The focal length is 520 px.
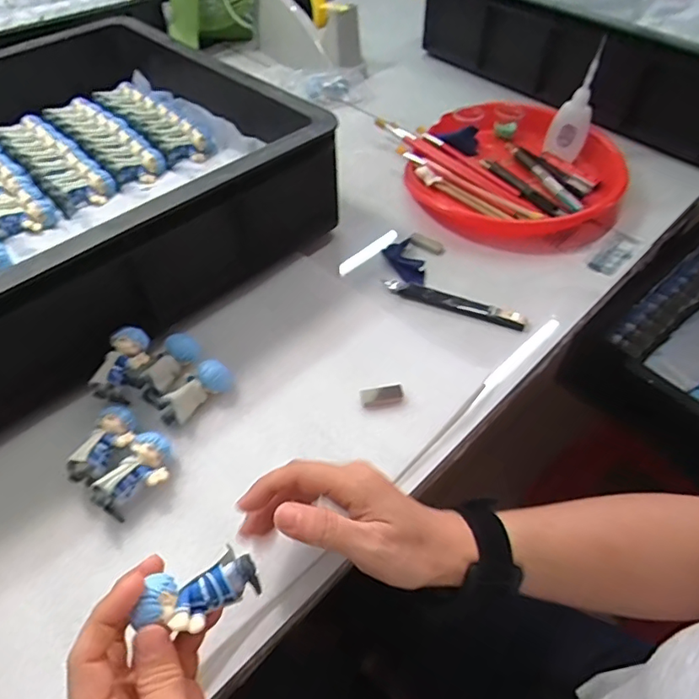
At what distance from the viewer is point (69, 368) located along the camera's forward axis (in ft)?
1.342

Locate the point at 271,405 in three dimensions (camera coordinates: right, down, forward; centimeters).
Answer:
(-6.5, 4.7, 43.3)

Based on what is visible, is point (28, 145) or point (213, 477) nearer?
point (213, 477)

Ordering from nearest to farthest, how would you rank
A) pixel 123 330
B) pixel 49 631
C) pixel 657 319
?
pixel 49 631 < pixel 123 330 < pixel 657 319

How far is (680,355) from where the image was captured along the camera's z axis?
2.226 ft

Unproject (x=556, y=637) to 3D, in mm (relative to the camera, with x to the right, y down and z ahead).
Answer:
(173, 241, 439)

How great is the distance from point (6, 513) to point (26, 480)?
2.5cm

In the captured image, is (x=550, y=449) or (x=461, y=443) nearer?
(x=461, y=443)

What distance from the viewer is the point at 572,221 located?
0.538 meters

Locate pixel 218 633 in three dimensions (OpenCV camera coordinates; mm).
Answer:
(-81, 177, 326)

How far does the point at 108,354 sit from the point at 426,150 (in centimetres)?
44.0

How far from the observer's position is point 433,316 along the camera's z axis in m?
0.495

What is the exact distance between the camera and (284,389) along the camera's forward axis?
44.5 cm

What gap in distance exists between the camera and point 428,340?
474 mm

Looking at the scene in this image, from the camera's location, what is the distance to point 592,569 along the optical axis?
31.7cm

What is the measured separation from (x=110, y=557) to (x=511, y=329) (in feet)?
1.212

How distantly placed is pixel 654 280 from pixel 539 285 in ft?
1.175

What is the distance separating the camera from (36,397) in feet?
1.310

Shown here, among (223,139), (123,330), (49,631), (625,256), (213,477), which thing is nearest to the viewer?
(49,631)

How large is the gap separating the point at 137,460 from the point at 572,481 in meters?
0.622

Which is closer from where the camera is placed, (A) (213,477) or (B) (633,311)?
(A) (213,477)

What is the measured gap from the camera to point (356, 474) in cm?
30.1

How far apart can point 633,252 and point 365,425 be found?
0.349 m
